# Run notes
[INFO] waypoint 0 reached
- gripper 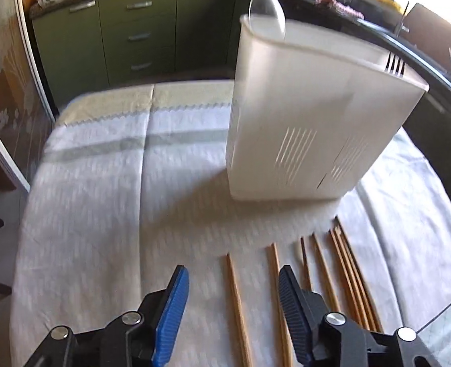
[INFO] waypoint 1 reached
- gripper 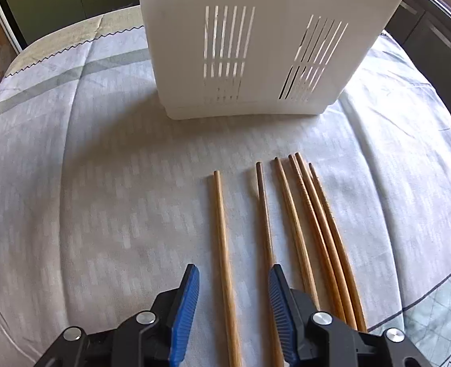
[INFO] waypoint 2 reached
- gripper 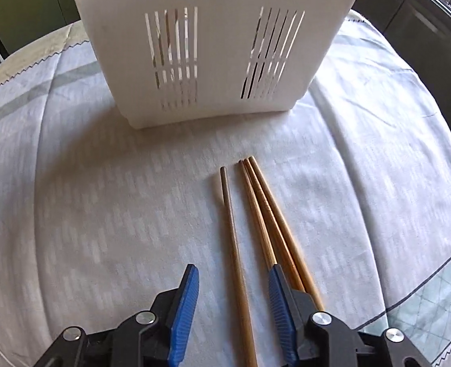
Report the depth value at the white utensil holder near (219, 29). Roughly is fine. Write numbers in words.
One hundred six millimetres

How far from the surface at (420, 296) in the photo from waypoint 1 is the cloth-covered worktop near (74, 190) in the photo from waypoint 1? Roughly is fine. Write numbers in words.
Two hundred eighty millimetres

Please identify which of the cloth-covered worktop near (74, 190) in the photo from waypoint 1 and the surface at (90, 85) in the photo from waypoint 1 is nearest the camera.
The cloth-covered worktop near (74, 190) in the photo from waypoint 1

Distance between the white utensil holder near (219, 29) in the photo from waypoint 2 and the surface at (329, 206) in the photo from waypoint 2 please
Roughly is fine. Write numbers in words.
One hundred thirty-two millimetres

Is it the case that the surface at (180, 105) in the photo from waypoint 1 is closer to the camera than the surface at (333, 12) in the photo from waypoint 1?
No

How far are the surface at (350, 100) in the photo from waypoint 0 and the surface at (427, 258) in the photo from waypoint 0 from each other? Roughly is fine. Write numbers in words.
Two hundred thirty millimetres

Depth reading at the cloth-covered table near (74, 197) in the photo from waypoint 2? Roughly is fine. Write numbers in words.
One hundred fifty-one millimetres

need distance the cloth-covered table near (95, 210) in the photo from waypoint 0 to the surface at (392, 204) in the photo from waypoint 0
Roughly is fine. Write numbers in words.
Three hundred forty-two millimetres

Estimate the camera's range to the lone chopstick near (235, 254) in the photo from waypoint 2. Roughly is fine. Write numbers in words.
One hundred forty-three millimetres

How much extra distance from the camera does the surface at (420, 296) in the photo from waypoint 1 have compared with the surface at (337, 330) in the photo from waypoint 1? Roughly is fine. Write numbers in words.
Seventy-five millimetres

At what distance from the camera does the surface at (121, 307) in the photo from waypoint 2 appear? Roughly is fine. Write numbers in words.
One hundred twenty-seven millimetres

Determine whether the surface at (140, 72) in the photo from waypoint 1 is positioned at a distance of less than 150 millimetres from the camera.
No

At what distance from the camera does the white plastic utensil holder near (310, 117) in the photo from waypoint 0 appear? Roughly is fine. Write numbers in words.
One hundred fifty-six millimetres

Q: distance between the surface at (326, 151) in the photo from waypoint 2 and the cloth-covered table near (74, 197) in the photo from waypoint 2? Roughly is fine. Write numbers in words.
One hundred eighty-eight millimetres

